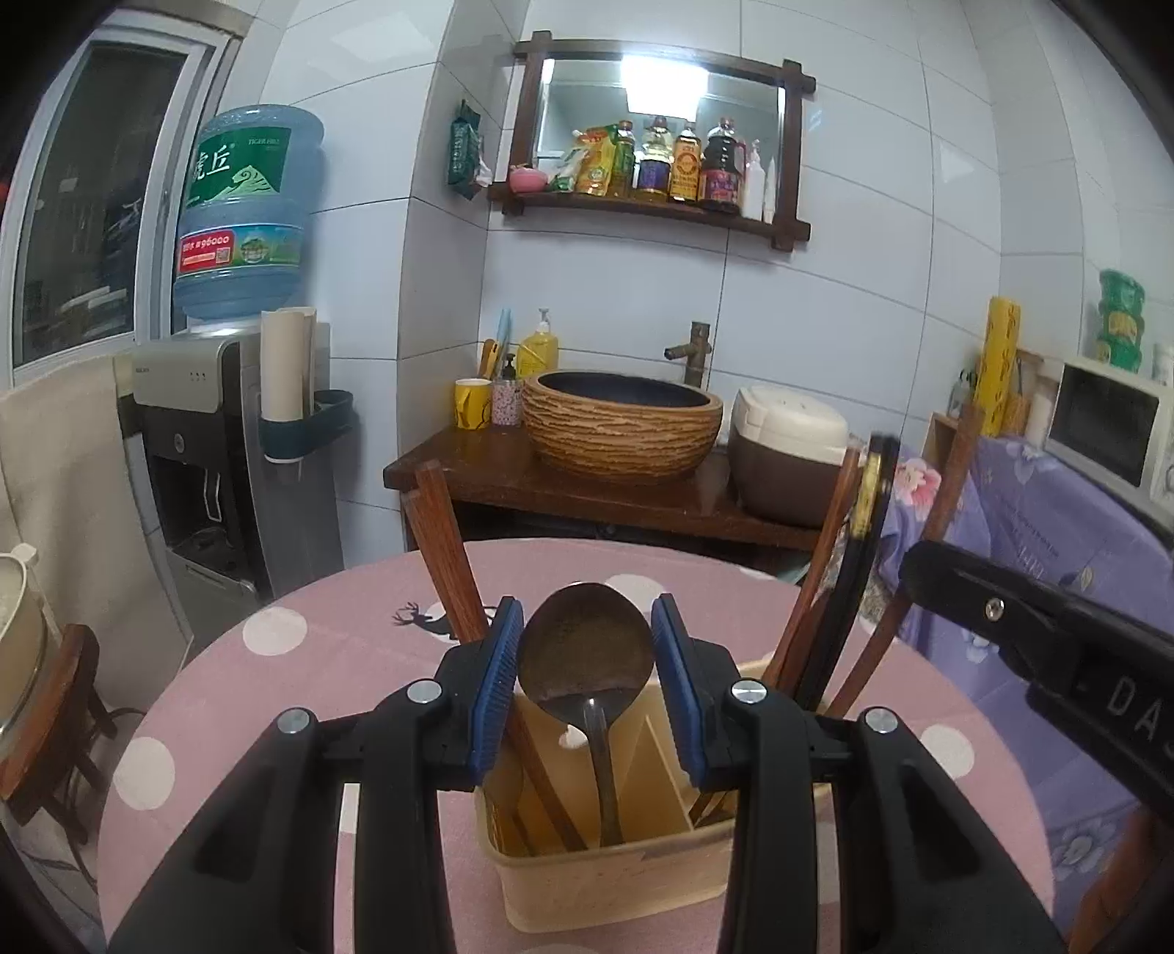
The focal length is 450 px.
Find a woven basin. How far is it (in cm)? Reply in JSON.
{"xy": [622, 434], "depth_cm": 70.0}
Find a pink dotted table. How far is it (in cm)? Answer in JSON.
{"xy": [293, 660], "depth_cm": 31.4}
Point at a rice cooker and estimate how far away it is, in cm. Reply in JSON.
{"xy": [789, 456], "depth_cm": 62.1}
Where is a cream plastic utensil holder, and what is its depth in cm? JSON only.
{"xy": [608, 877], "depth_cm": 11.2}
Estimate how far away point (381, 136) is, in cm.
56.1
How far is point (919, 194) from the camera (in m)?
0.77
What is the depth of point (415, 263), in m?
0.70
